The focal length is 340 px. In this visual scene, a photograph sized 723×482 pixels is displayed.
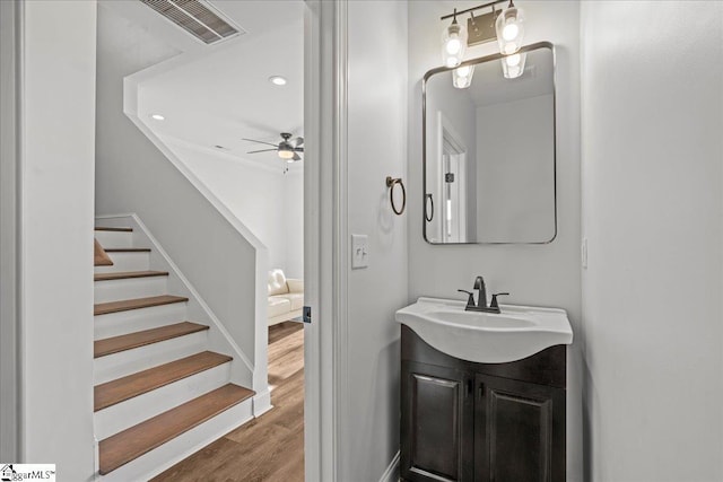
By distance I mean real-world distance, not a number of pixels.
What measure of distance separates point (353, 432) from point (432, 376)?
42 centimetres

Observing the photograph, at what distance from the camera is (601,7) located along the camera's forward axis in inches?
40.6

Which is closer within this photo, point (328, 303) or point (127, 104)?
point (328, 303)

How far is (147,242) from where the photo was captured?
3098 millimetres

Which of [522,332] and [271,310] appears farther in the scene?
[271,310]

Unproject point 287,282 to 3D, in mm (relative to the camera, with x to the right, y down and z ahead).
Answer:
(-1213, 685, 5566)

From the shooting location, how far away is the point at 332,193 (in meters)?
1.25

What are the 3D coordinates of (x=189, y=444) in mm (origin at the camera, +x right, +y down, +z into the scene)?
(-999, 1179, 1970)

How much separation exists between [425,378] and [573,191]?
3.62 feet

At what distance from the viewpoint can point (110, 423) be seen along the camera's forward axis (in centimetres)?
183

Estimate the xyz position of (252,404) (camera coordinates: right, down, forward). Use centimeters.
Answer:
(-77, 116, 240)

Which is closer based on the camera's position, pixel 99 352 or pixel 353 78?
pixel 353 78

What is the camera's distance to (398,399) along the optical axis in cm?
178

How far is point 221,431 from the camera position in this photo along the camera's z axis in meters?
2.17

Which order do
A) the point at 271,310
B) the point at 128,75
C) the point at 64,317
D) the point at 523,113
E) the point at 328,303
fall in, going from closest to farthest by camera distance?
the point at 64,317, the point at 328,303, the point at 523,113, the point at 128,75, the point at 271,310

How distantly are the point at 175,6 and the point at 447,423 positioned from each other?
2.91m

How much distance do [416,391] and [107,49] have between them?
12.5 feet

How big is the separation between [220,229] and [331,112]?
1.75 meters

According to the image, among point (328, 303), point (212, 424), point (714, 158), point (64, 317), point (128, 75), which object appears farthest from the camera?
point (128, 75)

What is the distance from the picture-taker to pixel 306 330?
1300mm

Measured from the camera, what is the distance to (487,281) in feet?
5.75

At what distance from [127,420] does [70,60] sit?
6.39ft

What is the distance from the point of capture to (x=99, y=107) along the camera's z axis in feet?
11.1
